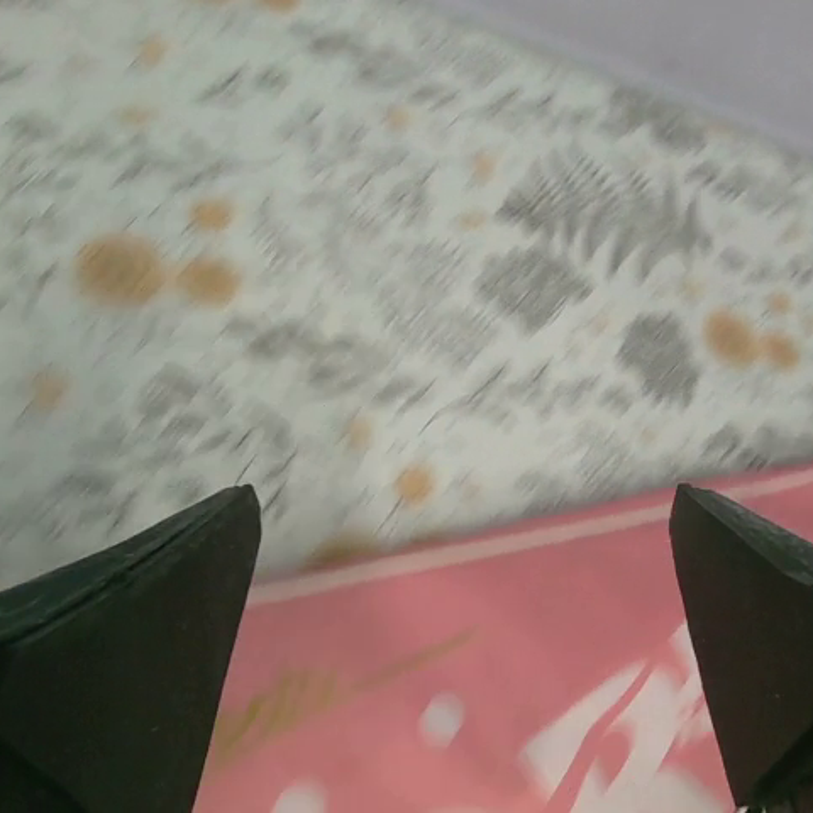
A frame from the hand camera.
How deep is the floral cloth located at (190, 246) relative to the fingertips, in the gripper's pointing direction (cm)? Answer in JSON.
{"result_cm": 21.6}

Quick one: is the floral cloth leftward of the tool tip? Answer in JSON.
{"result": true}

